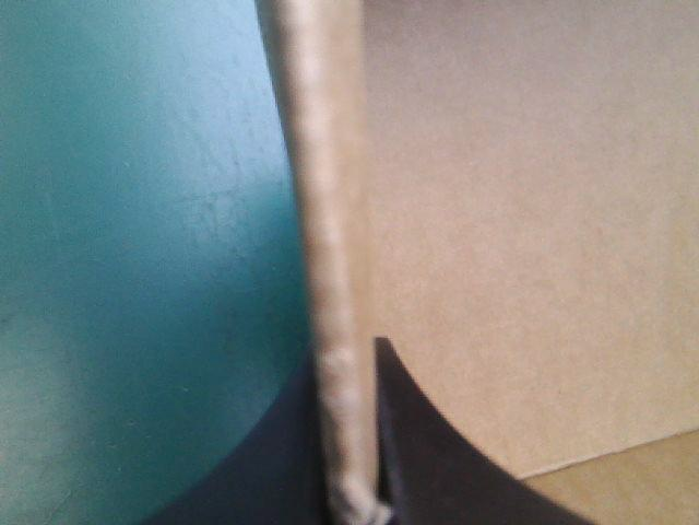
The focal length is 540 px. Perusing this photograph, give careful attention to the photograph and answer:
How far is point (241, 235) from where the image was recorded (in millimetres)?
291

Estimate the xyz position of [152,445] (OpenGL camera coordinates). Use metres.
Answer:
(-0.098, -0.107, -0.276)

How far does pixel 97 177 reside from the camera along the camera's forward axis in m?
0.28

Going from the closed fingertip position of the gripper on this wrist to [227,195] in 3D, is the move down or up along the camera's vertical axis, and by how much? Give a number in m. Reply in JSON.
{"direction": "up", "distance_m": 0.053}

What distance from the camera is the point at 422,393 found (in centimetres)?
9.2

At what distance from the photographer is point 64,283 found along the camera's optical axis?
273 mm

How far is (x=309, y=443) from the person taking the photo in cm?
7.7

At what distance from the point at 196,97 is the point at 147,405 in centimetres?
16.2

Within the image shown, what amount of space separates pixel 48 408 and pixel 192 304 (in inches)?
3.27

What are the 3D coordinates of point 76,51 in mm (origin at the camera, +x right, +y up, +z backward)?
(-138, 95, -282)

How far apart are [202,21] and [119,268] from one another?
139 millimetres

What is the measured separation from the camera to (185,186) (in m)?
0.29

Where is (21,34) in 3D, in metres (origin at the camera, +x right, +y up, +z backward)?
(-0.164, 0.102, -0.277)

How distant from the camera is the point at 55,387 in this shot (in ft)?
0.88

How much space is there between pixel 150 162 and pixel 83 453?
0.490ft

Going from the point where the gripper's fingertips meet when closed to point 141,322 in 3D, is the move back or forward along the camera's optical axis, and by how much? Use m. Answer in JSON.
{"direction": "forward", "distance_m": 0.159}

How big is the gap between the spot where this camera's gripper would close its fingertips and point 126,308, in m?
0.19

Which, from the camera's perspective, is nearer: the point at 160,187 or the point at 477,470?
the point at 477,470

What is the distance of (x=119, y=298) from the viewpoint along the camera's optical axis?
277mm

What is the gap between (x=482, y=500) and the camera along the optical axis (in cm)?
6.2

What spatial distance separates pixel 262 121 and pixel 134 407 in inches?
6.42

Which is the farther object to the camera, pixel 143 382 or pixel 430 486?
pixel 143 382

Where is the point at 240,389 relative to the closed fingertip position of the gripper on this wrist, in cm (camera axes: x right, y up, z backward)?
(-5.7, -5.0, -16.6)

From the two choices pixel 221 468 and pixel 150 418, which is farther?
pixel 150 418

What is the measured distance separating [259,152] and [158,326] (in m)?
0.11
